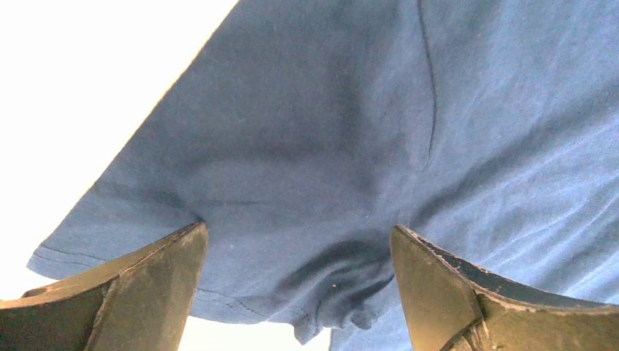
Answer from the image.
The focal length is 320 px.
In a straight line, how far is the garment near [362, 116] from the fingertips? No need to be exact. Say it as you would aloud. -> six centimetres
